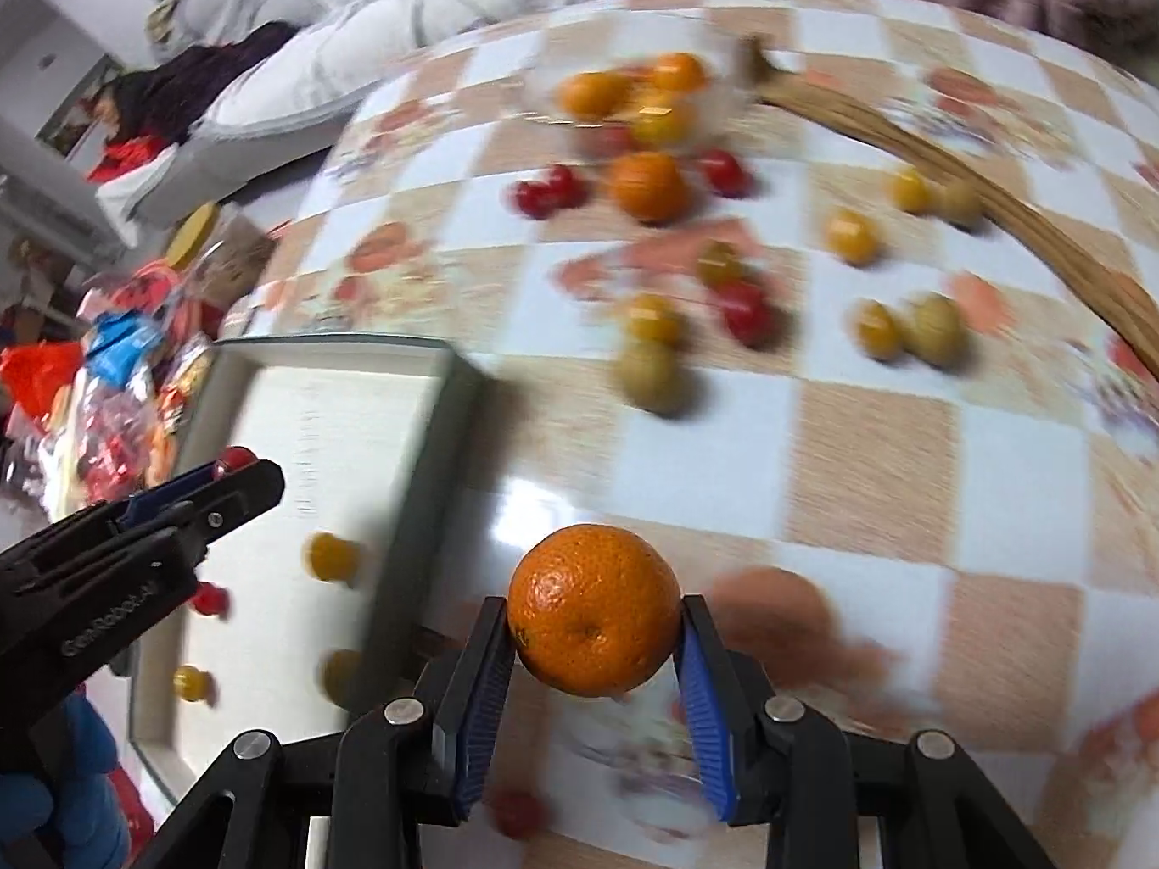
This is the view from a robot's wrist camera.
**If someone named the wrong side of the orange at (592, 612) for the long curved wooden strip from the camera's view, which side would the error say: left or right?**
left

**Suppose you stand behind the camera facing the same way. Which shoulder, left or right, is the long curved wooden strip farther from?**
left

**Suppose a cable pulls the long curved wooden strip and the orange at (592, 612) toward the lens at the same speed. Does the long curved wooden strip arrive first?**
no

**With fake shallow focus locked on the nearest part of the scene, which of the long curved wooden strip or the orange at (592, 612) would look crisper?**
the orange

